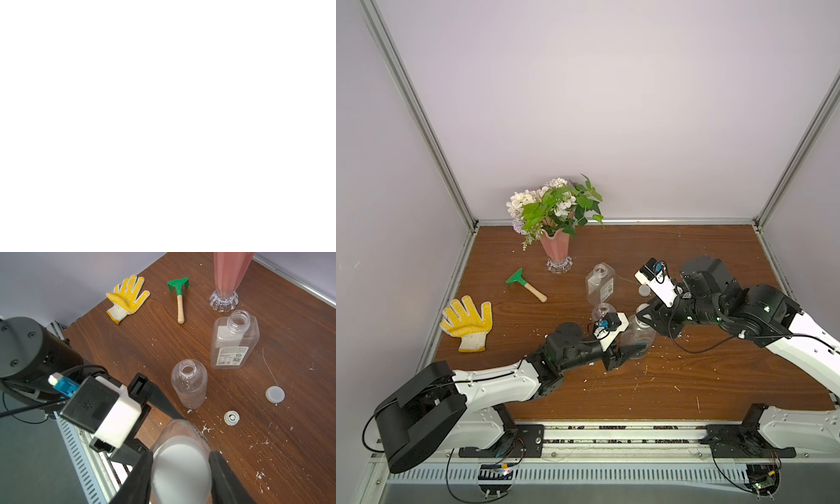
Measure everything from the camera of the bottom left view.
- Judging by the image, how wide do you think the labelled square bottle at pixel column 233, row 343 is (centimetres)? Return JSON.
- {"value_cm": 9.5}
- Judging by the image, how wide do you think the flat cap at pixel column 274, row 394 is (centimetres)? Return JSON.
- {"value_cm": 4.8}
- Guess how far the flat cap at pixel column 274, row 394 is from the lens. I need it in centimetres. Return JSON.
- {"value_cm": 36.5}
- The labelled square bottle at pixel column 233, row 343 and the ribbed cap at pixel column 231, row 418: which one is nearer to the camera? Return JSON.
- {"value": "labelled square bottle"}
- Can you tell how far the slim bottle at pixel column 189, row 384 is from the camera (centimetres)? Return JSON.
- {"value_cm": 25.9}
